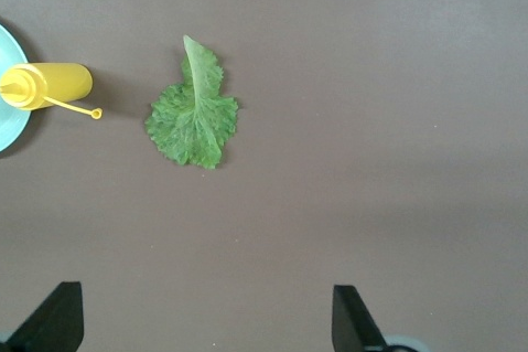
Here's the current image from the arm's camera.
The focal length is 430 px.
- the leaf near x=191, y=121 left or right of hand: left
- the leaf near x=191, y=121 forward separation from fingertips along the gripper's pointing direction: 40.5 cm
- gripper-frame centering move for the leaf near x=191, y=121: left: 4.9 cm, up: 3.7 cm
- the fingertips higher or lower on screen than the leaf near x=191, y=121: lower
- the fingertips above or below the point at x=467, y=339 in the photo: above
